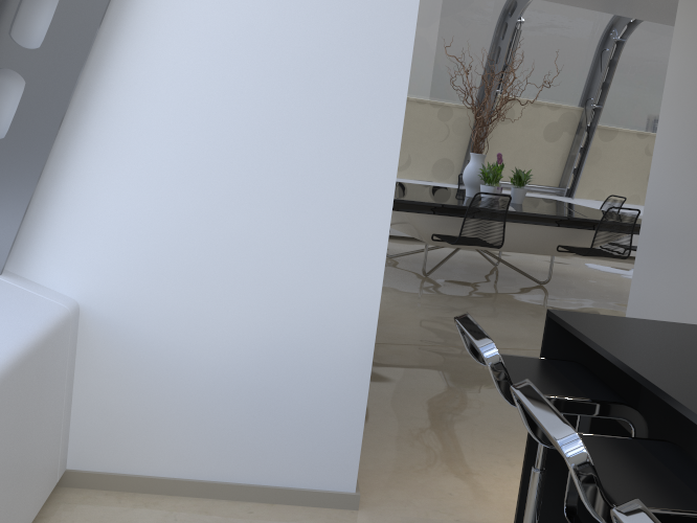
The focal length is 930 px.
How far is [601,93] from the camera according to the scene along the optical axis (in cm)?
1177

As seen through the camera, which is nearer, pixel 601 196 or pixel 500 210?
pixel 500 210

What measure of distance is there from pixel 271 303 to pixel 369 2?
104 centimetres

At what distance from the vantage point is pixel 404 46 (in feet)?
9.87

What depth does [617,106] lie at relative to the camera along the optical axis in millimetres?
12138

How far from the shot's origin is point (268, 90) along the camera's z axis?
301cm

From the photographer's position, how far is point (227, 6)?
296cm

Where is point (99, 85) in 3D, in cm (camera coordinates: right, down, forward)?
(-78, -56, 298)

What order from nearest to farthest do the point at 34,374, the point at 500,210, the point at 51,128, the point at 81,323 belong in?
the point at 34,374, the point at 51,128, the point at 81,323, the point at 500,210

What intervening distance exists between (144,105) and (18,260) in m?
0.65

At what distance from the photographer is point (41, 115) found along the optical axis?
289cm

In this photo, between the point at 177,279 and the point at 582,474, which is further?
the point at 177,279

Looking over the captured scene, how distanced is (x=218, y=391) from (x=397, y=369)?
2.16 metres

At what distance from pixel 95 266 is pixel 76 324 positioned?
0.20m

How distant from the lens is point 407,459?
12.4ft

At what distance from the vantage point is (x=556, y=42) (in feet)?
37.7

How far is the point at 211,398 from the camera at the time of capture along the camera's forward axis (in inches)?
124

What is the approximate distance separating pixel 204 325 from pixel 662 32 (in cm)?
1020

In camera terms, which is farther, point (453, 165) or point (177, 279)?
point (453, 165)

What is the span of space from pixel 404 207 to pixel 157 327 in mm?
4824

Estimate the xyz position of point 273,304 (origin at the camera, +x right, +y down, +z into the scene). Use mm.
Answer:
(-249, 145, 3116)

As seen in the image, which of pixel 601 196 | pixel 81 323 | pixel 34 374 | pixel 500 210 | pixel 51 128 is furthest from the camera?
pixel 601 196

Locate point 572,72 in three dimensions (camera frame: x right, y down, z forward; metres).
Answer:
(2.87, -2.42, 11.75)
